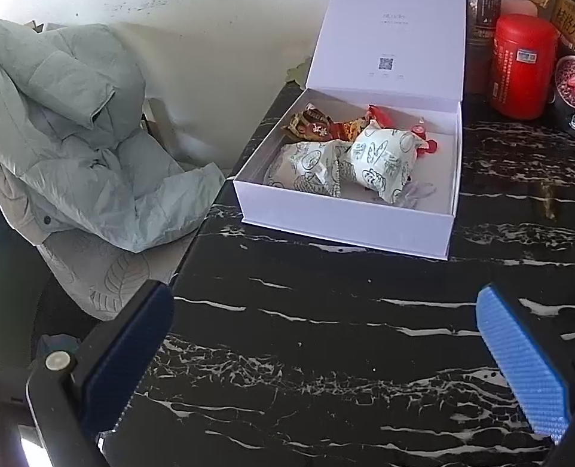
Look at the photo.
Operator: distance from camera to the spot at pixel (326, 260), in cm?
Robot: Its depth is about 36.7 centimeters.
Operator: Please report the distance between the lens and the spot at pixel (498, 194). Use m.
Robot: Looks like 0.383 meters.
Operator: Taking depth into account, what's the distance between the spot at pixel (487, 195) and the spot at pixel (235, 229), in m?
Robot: It comes to 0.296 meters.
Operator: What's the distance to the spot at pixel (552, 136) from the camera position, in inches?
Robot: Its depth is about 17.2 inches.
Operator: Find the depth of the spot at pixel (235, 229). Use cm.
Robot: 41.6 centimeters or so.
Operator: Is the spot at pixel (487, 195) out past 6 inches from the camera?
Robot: yes
